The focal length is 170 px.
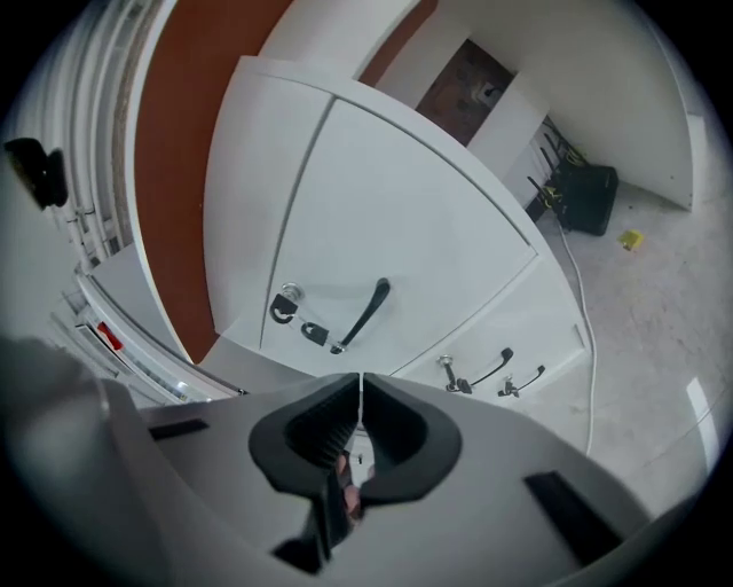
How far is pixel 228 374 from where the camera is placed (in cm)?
38.3

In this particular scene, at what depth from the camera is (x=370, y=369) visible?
0.216 m

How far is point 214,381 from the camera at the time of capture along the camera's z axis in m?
0.347

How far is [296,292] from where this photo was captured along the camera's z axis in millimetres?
155

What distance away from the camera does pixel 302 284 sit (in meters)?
0.151

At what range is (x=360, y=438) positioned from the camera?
0.403 metres

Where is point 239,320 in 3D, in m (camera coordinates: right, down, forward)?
(-0.155, 0.039, 0.189)

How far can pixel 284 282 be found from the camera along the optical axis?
15.1 cm

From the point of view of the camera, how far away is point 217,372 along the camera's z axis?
36.7 centimetres

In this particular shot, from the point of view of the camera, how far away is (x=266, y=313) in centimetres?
17.7

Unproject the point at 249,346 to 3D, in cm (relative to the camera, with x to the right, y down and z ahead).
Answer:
(-16.7, 8.3, 21.9)
